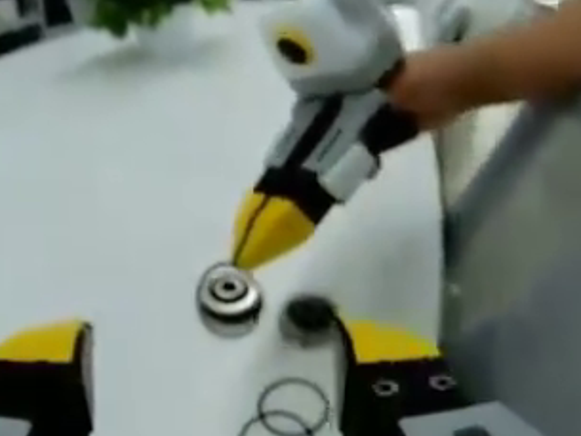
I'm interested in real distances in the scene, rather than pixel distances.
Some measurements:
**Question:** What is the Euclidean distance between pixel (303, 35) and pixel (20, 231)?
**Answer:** 33.0 centimetres

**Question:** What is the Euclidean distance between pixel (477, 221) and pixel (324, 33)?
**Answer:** 25.8 centimetres

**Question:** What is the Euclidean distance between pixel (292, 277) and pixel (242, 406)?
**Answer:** 12.4 centimetres

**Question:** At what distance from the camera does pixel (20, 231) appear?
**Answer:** 34.4 centimetres

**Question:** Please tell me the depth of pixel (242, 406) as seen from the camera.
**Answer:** 24.0 centimetres

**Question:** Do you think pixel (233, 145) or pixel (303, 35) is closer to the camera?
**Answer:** pixel (303, 35)

